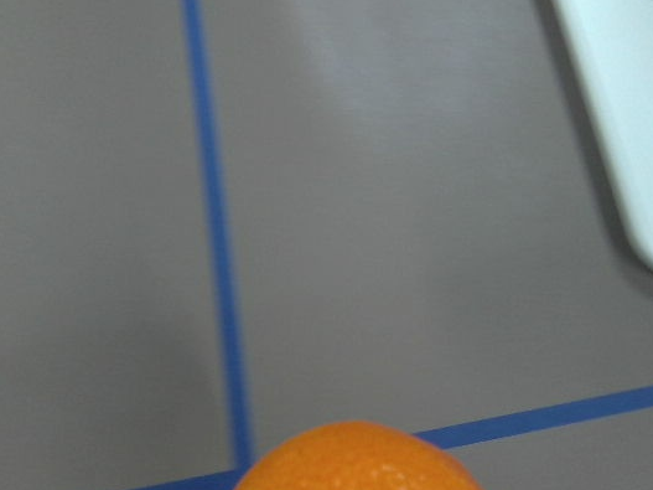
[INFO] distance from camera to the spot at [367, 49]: 0.350m
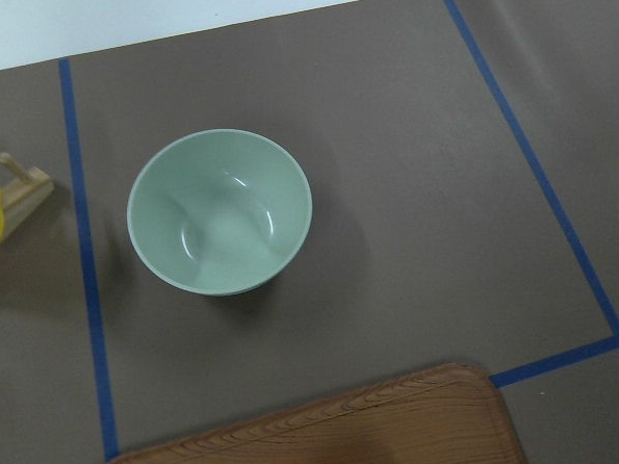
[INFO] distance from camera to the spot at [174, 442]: 0.339m
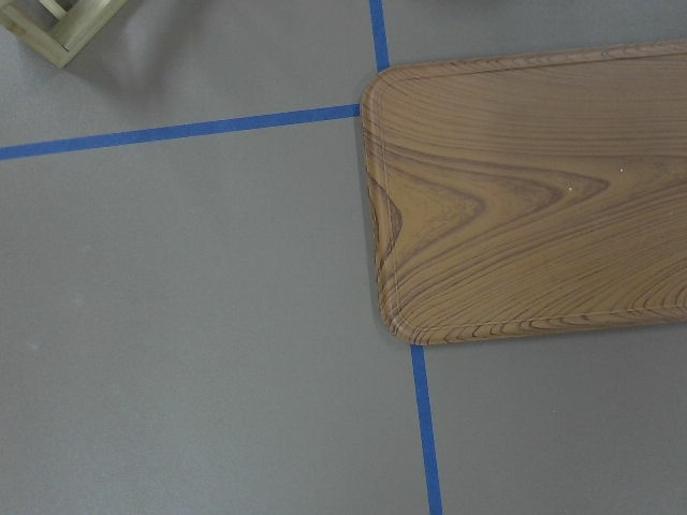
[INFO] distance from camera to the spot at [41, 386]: 0.399m
